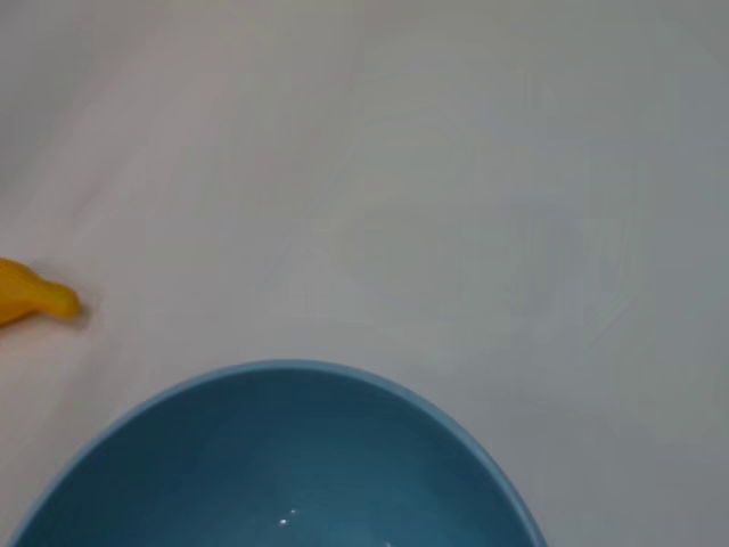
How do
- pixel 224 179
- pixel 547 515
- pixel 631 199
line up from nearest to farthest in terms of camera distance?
pixel 547 515 < pixel 631 199 < pixel 224 179

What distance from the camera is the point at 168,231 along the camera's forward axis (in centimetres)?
37.4

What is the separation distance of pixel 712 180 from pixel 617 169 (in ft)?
0.13

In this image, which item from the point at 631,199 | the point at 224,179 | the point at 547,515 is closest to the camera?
the point at 547,515

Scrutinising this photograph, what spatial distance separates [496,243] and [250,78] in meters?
0.21

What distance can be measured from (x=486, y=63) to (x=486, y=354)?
18.9cm

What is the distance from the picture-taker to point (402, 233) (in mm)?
335

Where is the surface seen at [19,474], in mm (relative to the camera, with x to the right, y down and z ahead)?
(-156, 88, 308)

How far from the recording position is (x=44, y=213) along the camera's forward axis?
0.41 m

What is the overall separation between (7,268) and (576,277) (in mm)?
274

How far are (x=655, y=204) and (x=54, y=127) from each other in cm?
37.7

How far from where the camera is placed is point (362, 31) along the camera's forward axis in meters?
0.44

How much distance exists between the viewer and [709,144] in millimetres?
324

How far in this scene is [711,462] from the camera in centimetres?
24.4

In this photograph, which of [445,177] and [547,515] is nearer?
[547,515]

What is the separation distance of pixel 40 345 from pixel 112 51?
0.835 ft

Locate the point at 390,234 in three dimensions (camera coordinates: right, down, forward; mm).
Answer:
(9, -20, 336)

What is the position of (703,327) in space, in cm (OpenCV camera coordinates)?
(12.9, 2.0, 27.2)

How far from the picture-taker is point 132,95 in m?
0.46

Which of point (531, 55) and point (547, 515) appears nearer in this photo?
point (547, 515)

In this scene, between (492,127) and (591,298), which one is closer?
(591,298)

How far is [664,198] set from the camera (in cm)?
31.1

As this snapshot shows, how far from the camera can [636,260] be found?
0.971 feet
